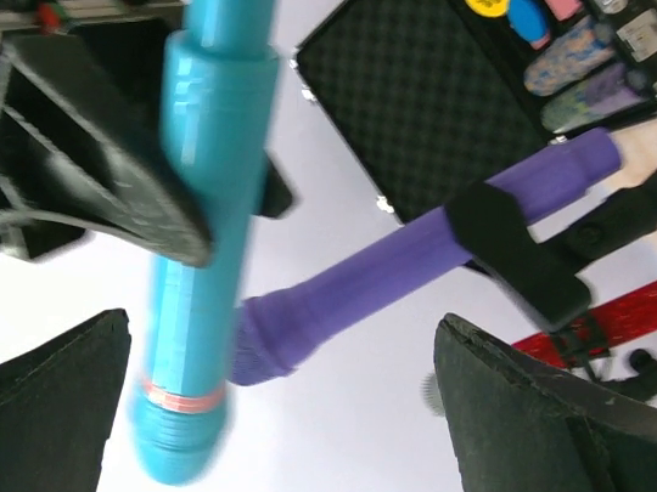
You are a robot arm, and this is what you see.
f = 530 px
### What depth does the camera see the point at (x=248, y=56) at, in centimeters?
The distance from the camera to the point at (x=248, y=56) is 13.6 cm.

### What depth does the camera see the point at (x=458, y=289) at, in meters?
The z-distance from the camera to the point at (x=458, y=289) is 0.738 m.

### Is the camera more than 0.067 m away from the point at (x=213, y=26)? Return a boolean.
true

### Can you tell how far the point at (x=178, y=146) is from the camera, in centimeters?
Looking through the camera, the point at (x=178, y=146) is about 14.4 cm away.

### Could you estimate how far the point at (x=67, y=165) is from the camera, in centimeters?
In this image, the depth of the point at (x=67, y=165) is roughly 16.5 cm.

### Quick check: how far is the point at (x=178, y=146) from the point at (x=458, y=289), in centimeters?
The direct distance between the point at (x=178, y=146) and the point at (x=458, y=289) works out to 63.8 cm.

